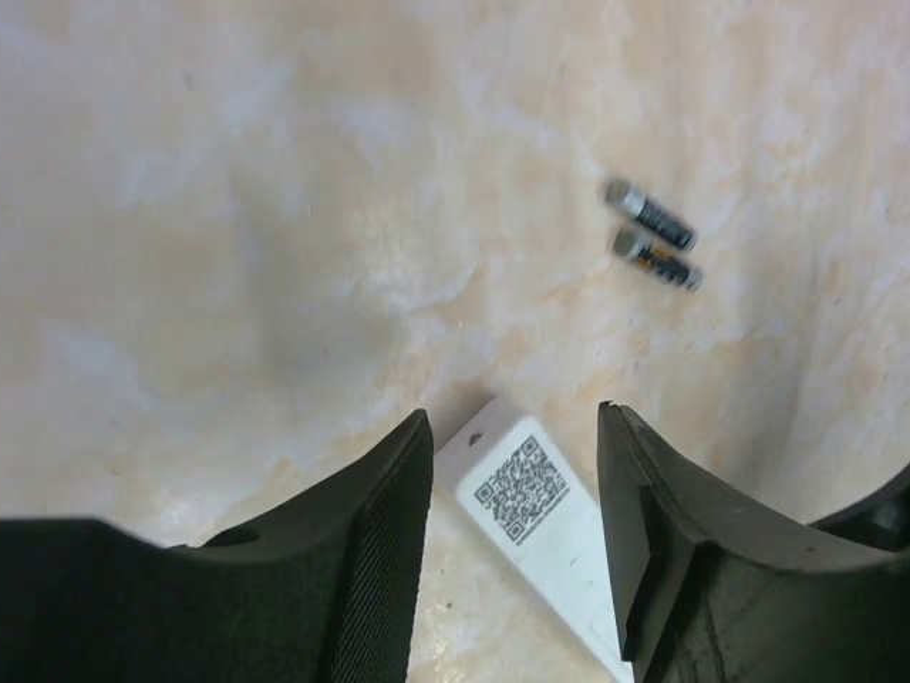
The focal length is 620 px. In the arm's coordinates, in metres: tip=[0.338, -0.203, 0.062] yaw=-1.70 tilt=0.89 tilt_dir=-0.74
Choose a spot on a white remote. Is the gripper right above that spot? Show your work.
White remote: pixel (502, 468)
Going straight down, the gripper lands at: (430, 380)
Gap right in the picture ≈ 0.013 m
Gap up in the picture ≈ -0.025 m
Picture right, in the arm's axes = (cos(yaw), sin(yaw)) = (cos(-1.70), sin(-1.70)) = (-0.129, -0.992)
Picture up, in the arm's axes = (-sin(yaw), cos(yaw)) = (0.992, -0.129)
Move = gap right × picture right + gap up × picture up = 0.013 × (-0.129, -0.992) + (-0.025) × (0.992, -0.129) = (-0.026, -0.010) m
New position = tip + move = (0.338, -0.203) + (-0.026, -0.010) = (0.312, -0.213) m
Distance to move = √((-0.026)² + (-0.010)²) = 0.028 m
Lined up (within 0.02 m)? 0.028 ≥ 0.02, so no
